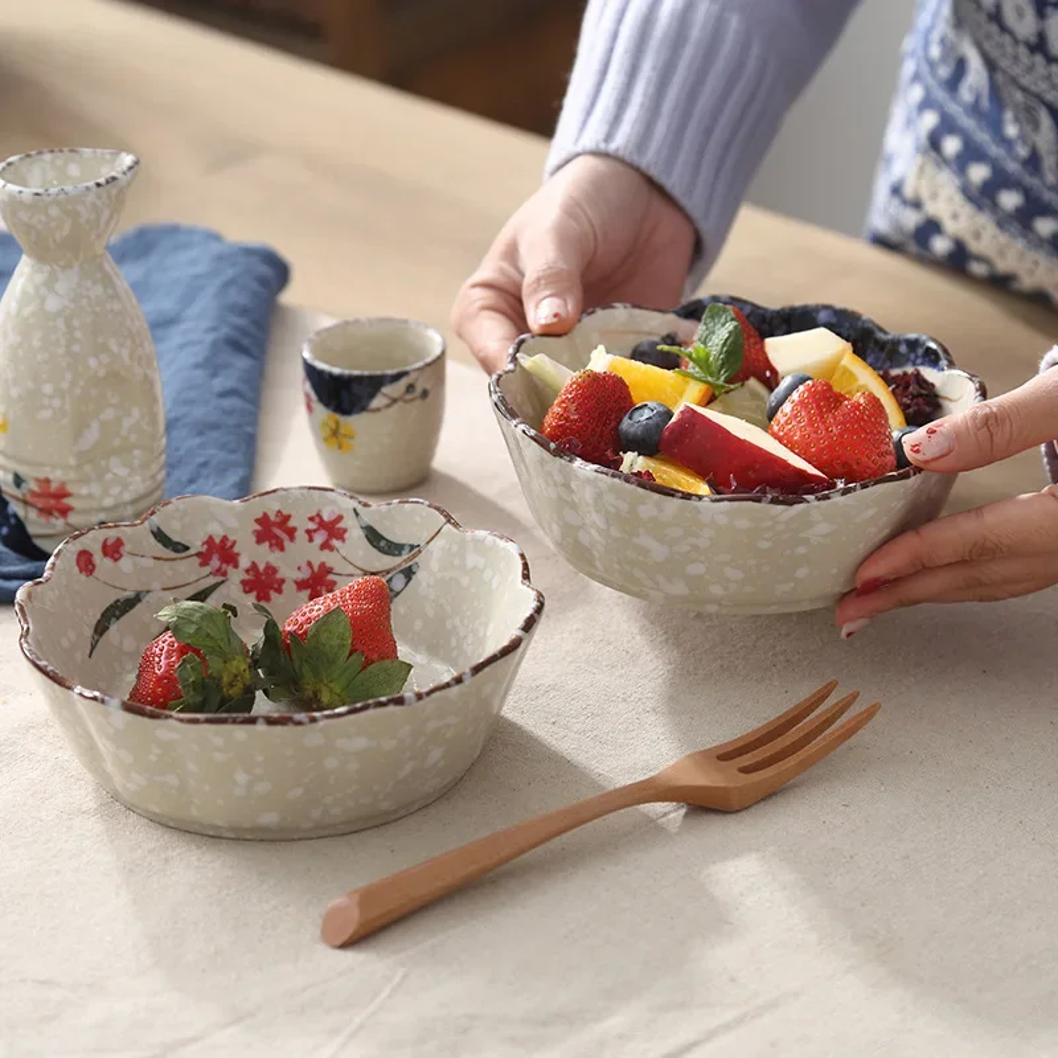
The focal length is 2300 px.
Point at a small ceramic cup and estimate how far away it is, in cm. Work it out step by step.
Pixel: (374, 401)
Edges: (372, 319), (378, 491)
Apparent size = √((378 − 372)² + (491 − 319)²) = 172 px
Real size ≈ 6.6 cm
Depth = focal length × real size ÷ apparent size = 2300 × 6.6 ÷ 172 = 88.3 cm
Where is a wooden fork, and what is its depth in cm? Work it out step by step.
Pixel: (673, 783)
Edges: (320, 930), (880, 708)
Apparent size = √((880 − 320)² + (930 − 708)²) = 602 px
Real size ≈ 18.3 cm
Depth = focal length × real size ÷ apparent size = 2300 × 18.3 ÷ 602 = 69.9 cm
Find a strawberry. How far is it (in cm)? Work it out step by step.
Pixel: (333, 650)
Edges: (263, 676), (392, 628)
Apparent size = √((392 − 263)² + (676 − 628)²) = 138 px
Real size ≈ 4.2 cm
Depth = focal length × real size ÷ apparent size = 2300 × 4.2 ÷ 138 = 70.0 cm
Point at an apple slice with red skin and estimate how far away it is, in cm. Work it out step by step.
Pixel: (735, 452)
Edges: (665, 427), (827, 484)
Apparent size = √((827 − 665)² + (484 − 427)²) = 172 px
Real size ≈ 5.6 cm
Depth = focal length × real size ÷ apparent size = 2300 × 5.6 ÷ 172 = 74.9 cm
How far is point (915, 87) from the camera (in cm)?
107.4
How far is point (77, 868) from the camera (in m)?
0.681
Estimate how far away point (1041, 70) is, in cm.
98.3
